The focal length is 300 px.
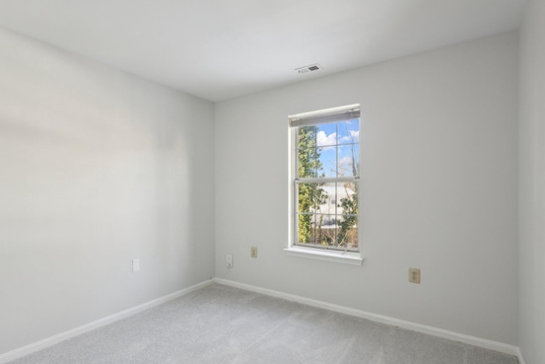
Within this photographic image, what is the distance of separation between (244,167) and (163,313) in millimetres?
1730

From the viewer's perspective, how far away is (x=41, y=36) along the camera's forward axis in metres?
2.15

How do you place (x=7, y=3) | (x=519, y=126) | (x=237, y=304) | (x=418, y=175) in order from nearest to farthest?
(x=7, y=3), (x=519, y=126), (x=418, y=175), (x=237, y=304)

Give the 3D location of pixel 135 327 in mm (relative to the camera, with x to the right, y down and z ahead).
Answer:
(-1153, 1218, 2457)

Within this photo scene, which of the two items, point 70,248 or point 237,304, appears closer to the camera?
point 70,248

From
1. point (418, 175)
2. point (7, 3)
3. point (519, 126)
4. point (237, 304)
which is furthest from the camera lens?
point (237, 304)

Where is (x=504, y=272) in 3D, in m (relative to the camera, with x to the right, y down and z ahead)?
(1.62, 0.64, 2.17)

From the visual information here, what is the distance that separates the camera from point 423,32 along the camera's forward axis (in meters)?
2.19

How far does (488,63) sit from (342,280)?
2.06 metres

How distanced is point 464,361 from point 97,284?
282cm

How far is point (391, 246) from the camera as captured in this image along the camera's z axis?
2589mm

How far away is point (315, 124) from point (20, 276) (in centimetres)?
275

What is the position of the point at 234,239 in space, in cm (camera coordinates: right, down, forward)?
(-46, 69, 357)

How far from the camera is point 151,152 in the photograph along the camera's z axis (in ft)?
9.81

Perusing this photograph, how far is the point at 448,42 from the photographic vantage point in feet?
7.73

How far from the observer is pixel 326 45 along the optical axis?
2.37 meters

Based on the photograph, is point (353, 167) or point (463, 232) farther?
point (353, 167)

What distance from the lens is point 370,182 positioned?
8.90 feet

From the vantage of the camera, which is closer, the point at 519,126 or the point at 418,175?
the point at 519,126

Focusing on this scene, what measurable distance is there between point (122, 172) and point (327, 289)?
2.22 metres

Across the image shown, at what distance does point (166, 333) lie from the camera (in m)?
2.34

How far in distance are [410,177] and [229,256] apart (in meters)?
2.18

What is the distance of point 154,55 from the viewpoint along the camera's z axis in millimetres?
2475
